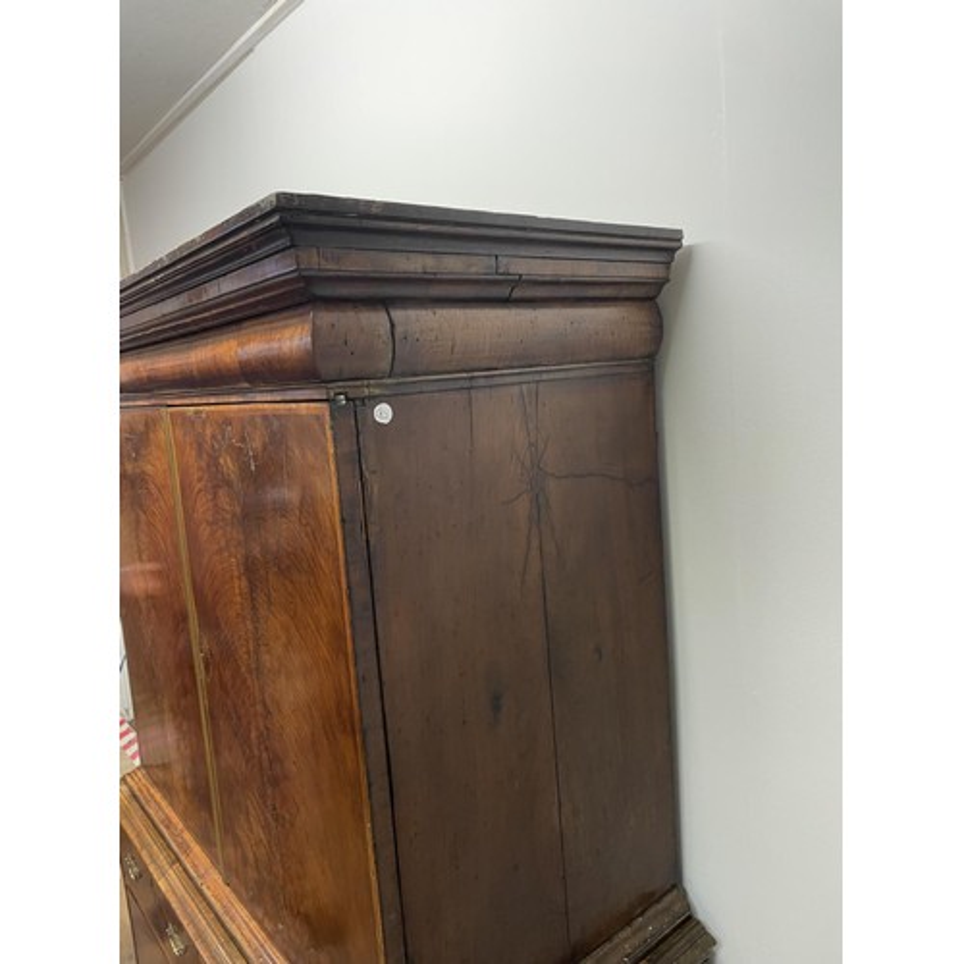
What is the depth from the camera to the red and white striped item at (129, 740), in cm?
251.8
